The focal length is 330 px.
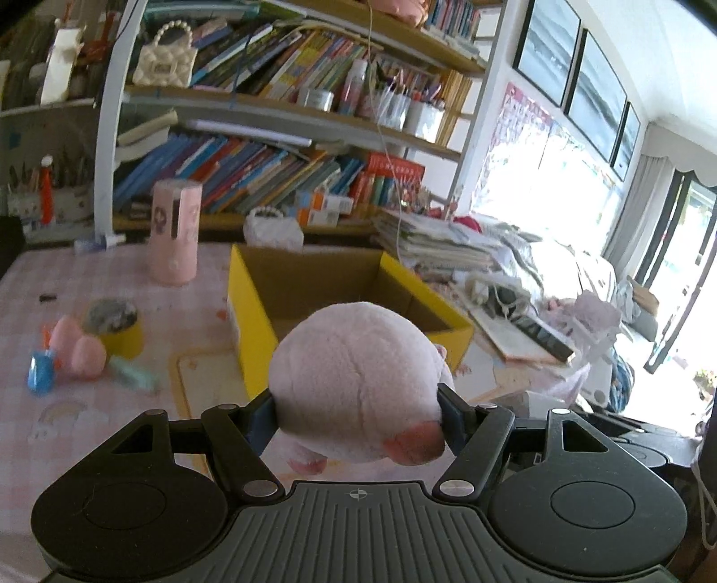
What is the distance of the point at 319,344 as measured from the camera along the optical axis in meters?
0.120

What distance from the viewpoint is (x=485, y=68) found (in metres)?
0.767

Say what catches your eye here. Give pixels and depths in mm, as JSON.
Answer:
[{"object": "plush pig", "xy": [356, 386], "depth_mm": 111}]

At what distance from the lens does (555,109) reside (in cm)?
138.1

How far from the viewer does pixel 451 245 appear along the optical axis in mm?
776

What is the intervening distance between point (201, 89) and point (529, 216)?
1.810 meters

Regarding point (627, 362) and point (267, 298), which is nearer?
point (267, 298)

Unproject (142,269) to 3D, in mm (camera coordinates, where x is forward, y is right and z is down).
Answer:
(509, -394, -72)

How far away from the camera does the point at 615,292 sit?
8.348 ft

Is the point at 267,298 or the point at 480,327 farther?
the point at 480,327

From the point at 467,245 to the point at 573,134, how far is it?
1607 millimetres

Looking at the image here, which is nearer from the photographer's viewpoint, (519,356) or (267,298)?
(267,298)

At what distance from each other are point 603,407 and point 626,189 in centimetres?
273.0

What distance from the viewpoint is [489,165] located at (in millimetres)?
1387

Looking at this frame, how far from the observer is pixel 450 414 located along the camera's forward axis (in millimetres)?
109

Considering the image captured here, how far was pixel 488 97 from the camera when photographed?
815mm

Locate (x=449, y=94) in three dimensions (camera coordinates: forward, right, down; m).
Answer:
(0.827, 0.267, -0.639)

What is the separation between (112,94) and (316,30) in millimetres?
486
